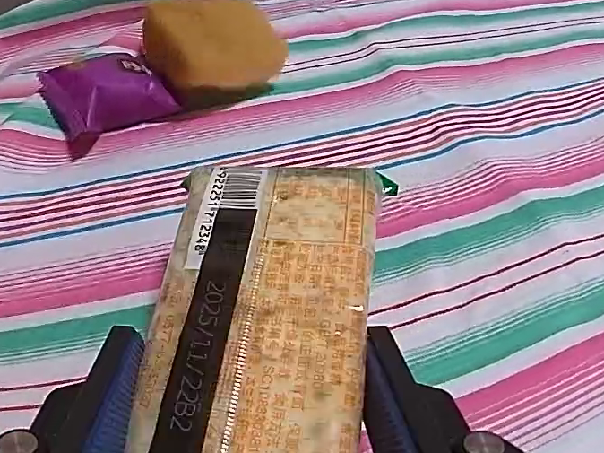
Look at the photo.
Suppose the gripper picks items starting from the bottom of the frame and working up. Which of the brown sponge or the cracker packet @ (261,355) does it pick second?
The brown sponge
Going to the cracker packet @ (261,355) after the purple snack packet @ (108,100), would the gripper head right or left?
Right
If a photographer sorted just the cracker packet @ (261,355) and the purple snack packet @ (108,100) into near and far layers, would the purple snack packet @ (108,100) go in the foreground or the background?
The background
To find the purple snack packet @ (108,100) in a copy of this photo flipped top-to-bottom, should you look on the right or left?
Left
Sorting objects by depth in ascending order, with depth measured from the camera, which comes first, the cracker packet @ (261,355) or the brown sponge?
The cracker packet
